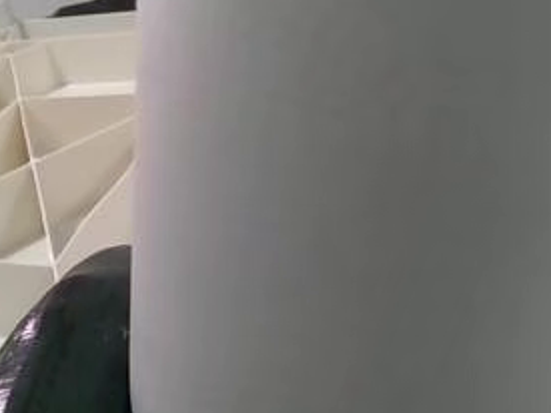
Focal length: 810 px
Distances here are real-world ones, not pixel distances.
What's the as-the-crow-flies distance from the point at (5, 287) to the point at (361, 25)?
about 29.2 cm
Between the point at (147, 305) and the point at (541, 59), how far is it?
about 3.3 cm
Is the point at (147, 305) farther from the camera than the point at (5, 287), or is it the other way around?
the point at (5, 287)
